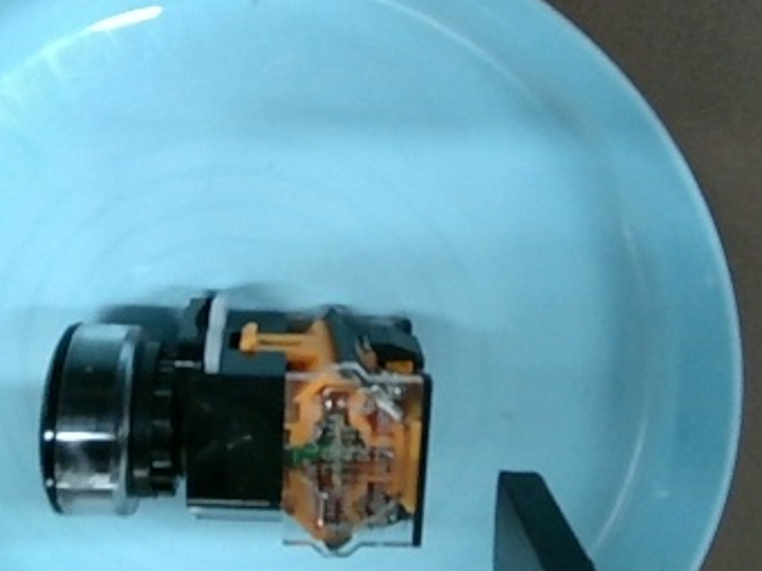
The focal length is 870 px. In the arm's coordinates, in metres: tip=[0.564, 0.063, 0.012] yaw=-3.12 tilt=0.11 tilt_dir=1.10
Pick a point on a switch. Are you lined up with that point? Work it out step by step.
Switch: pixel (243, 435)
Spot straight below the gripper: (239, 519)
Offset right in the picture ≈ 0.002 m
Offset up in the picture ≈ 0.022 m
Picture right, in the arm's axes = (cos(yaw), sin(yaw)) = (cos(-3.12), sin(-3.12)) = (-1.000, -0.022)
Picture up, in the arm's axes = (-sin(yaw), cos(yaw)) = (0.022, -1.000)
Move = offset right · picture right + offset up · picture up = 0.002 · (-1.000, -0.022) + 0.022 · (0.022, -1.000) = (-0.002, -0.022) m
Target = tip + move = (0.564, 0.063) + (-0.002, -0.022) = (0.562, 0.041) m
Length of the move = √((-0.002)² + (-0.022)²) = 0.022 m
Lined up (within 0.02 m)? 0.022 ≥ 0.02, so no
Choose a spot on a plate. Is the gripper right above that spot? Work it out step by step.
Plate: pixel (243, 72)
Spot straight below the gripper: (239, 519)
Offset right in the picture ≈ 0.003 m
Offset up in the picture ≈ 0.083 m
Picture right, in the arm's axes = (cos(yaw), sin(yaw)) = (cos(-3.12), sin(-3.12)) = (-1.000, -0.022)
Picture up, in the arm's axes = (-sin(yaw), cos(yaw)) = (0.022, -1.000)
Move = offset right · picture right + offset up · picture up = 0.003 · (-1.000, -0.022) + 0.083 · (0.022, -1.000) = (-0.001, -0.083) m
Target = tip + move = (0.564, 0.063) + (-0.001, -0.083) = (0.563, -0.020) m
Length of the move = √((-0.001)² + (-0.083)²) = 0.083 m
Lined up (within 0.02 m)? 0.083 ≥ 0.02, so no
